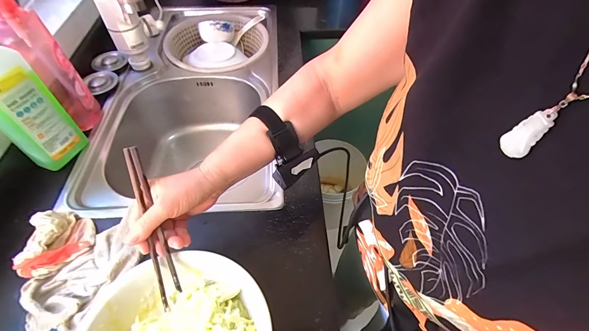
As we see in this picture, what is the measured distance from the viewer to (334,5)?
1.032 m

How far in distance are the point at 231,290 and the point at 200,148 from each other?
54.9 centimetres

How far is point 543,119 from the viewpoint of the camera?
0.156m

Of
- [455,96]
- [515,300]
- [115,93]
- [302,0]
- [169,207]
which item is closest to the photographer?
[515,300]

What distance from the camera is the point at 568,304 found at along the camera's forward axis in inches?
5.98

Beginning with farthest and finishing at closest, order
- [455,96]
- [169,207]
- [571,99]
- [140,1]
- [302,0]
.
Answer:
[302,0] → [140,1] → [169,207] → [455,96] → [571,99]

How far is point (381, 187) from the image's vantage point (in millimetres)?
292

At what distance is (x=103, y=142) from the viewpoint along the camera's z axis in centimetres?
61.0

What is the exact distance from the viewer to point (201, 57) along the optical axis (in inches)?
34.45

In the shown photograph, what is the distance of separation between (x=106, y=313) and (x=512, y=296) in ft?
1.314

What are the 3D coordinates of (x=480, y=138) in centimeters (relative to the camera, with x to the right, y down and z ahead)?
(11.8, -1.7, 19.0)

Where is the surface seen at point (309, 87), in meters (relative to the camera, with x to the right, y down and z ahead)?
(0.020, -0.103, 0.393)

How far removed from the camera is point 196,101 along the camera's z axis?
829 mm

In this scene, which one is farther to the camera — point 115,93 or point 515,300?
point 115,93

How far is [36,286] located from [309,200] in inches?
16.01

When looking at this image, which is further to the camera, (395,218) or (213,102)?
(213,102)

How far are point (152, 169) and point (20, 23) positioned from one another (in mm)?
388

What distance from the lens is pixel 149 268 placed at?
1.264 ft

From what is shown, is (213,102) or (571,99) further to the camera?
(213,102)

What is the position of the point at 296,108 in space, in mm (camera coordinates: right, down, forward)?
(2, -75, 394)

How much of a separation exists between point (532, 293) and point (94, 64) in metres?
0.857

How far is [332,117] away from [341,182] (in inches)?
40.84

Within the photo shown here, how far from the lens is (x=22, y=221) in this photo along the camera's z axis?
49.3 centimetres
